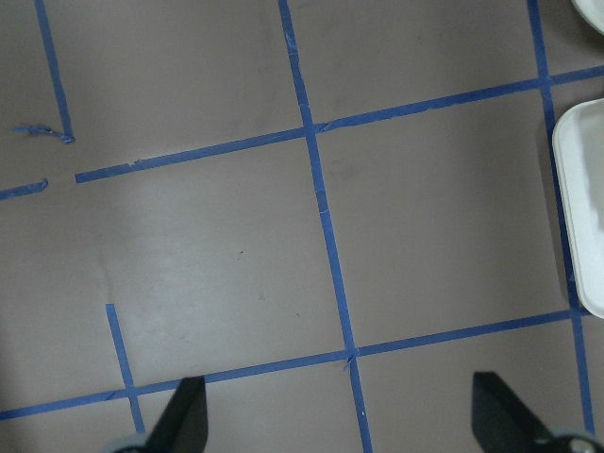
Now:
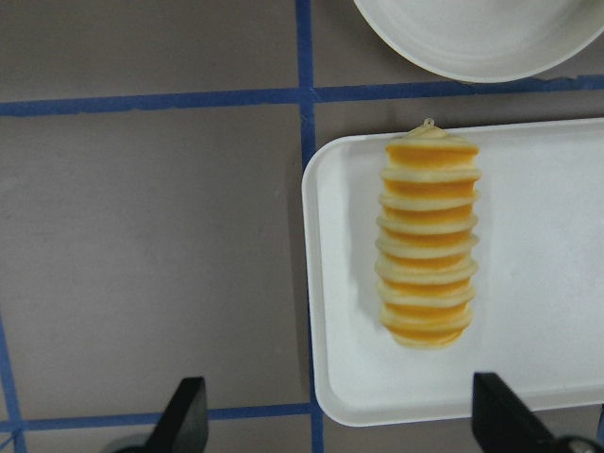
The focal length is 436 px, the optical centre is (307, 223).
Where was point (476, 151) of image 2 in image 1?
out of view
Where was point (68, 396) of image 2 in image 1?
[389, 327]
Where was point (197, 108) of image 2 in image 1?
[471, 102]
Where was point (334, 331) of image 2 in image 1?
[584, 249]
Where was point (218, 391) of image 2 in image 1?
[499, 309]
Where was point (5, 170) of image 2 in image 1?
[344, 164]
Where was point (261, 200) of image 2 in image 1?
[520, 159]
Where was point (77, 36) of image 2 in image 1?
[391, 69]
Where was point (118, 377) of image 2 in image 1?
[425, 307]
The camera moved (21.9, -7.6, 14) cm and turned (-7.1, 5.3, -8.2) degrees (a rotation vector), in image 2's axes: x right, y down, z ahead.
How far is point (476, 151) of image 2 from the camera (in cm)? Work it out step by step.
Same point in image 1: out of view, so can't triangulate
Depth ≈ 26.7 cm
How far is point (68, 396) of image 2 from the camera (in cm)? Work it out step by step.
Same point in image 1: (389, 327)
Lens distortion: small
With the camera's turn undone = (389, 327) rotated by (7.1, -5.3, 8.2) degrees = (335, 278)
Disparity in x = 335 - 68 = 267 px
Pixels from centre = 335 - 307 = 28 px
Depth = (focal length × move right - pixels from centre × move ahead) / disparity = (436 × 21.9 - 28 × 14) / 267 = (9548.4 - 392) / 267 = 9156.4 / 267 = 34.3 cm
